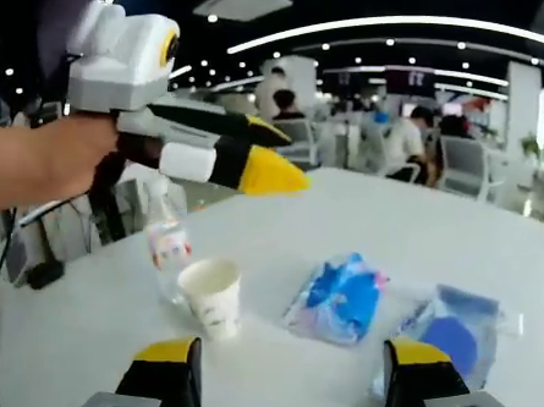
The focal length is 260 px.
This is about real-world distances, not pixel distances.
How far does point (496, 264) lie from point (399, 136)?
1934 mm

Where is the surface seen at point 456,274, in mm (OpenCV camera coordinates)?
(311, 114, 346)

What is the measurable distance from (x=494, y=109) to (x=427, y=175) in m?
3.974

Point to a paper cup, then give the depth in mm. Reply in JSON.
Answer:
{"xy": [213, 296], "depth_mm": 242}

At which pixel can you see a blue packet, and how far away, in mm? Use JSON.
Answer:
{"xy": [339, 297], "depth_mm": 292}

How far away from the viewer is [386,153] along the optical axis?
2.054m

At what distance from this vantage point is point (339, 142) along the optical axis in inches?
140.68

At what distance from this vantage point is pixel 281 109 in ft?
8.668

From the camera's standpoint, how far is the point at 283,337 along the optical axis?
10.74 inches

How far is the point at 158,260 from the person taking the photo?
30.3 centimetres

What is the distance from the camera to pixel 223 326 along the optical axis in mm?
264

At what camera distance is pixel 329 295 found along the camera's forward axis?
285 millimetres

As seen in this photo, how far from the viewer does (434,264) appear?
1.249ft

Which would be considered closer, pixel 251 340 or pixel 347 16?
pixel 251 340

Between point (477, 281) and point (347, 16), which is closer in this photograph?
point (477, 281)

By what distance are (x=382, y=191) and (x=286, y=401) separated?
0.699 m

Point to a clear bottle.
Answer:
(165, 234)

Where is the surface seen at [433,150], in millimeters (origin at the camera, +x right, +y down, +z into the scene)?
(1428, -507, 1975)

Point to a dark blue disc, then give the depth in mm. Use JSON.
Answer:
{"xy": [452, 337], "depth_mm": 215}

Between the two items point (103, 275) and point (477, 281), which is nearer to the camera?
point (477, 281)

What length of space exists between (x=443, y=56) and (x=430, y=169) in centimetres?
417.4
